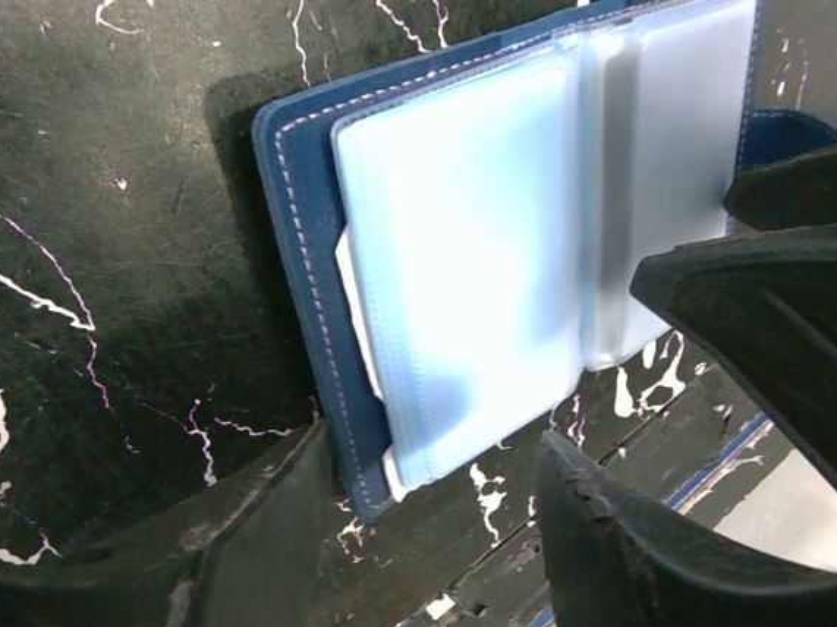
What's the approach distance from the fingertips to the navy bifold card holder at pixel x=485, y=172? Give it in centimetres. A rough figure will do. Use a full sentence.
The approach-axis offset between the TCP and the navy bifold card holder at pixel x=485, y=172 is 3 centimetres.

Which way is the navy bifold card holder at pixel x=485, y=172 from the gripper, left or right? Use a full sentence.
In this image, the navy bifold card holder at pixel x=485, y=172 sits on the gripper's right.

